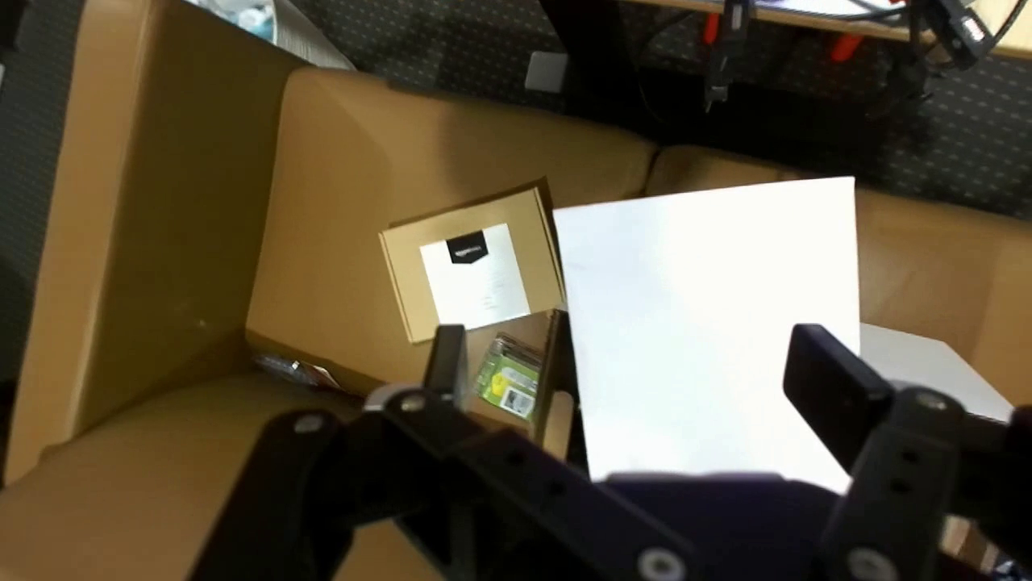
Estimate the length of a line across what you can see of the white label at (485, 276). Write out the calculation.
Physical span ≈ 13.1 cm
Edge pixels: (431, 291), (519, 268)
Apparent span = √((519 - 431)² + (291 - 268)²) = 91 px
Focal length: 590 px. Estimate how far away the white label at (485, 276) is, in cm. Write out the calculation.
Depth = focal length × physical span / apparent span = 590 × 13.1 / 91 = 84.9 cm
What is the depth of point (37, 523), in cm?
63.1
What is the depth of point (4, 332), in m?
1.683
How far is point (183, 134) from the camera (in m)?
0.783
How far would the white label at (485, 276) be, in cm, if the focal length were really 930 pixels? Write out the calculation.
Depth = focal length × physical span / apparent span = 930 × 13.1 / 91 = 133.9 cm
